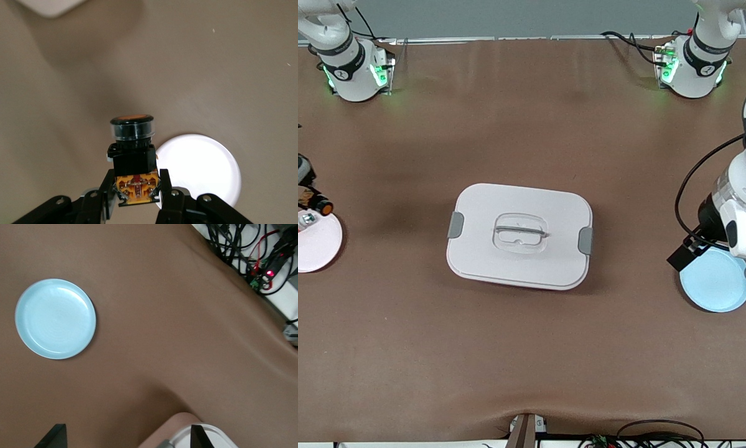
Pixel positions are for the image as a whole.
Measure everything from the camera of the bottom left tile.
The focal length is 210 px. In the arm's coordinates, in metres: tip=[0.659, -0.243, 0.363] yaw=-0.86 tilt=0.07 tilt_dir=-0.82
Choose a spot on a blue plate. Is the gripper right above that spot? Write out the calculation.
Blue plate: at (55, 317)
Going straight down, the gripper lands at: (127, 369)
Gap right in the picture ≈ -0.167 m
Gap up in the picture ≈ 0.131 m
Picture right, in the arm's axes = (cos(yaw), sin(yaw)) = (cos(-0.86), sin(-0.86)) = (0.652, -0.758)
Picture up, in the arm's axes = (-sin(yaw), cos(yaw)) = (0.758, 0.652)
Move = gap right * picture right + gap up * picture up = -0.167 * (0.652, -0.758) + 0.131 * (0.758, 0.652) = (-0.010, 0.212) m
Goal = tip + move = (0.659, -0.243) + (-0.010, 0.212) = (0.649, -0.031) m
Distance to move = sqrt((-0.010)^2 + 0.212^2) = 0.212 m
Lined up (within 0.02 m)? 0.212 >= 0.02, so no
